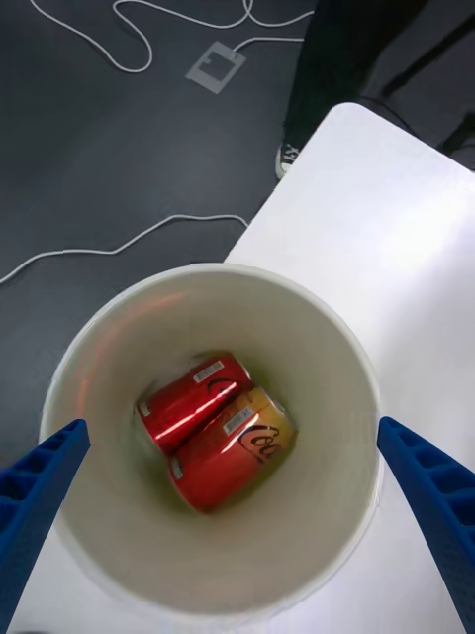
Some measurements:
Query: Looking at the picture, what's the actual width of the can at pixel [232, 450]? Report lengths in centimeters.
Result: Probably around 6.1 centimeters.
